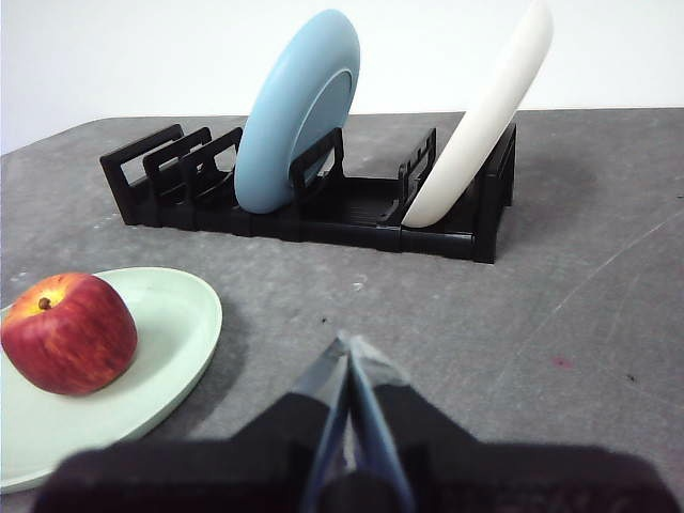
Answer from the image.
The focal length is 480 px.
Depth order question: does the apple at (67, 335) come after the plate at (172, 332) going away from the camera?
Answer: no
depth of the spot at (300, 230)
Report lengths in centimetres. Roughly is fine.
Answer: approximately 45 centimetres
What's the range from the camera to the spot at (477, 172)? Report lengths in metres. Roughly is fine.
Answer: approximately 0.34 metres
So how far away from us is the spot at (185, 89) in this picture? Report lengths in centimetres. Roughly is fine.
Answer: approximately 90 centimetres
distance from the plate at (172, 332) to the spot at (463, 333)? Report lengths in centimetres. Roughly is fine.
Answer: approximately 21 centimetres
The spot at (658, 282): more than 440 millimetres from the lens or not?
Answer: no
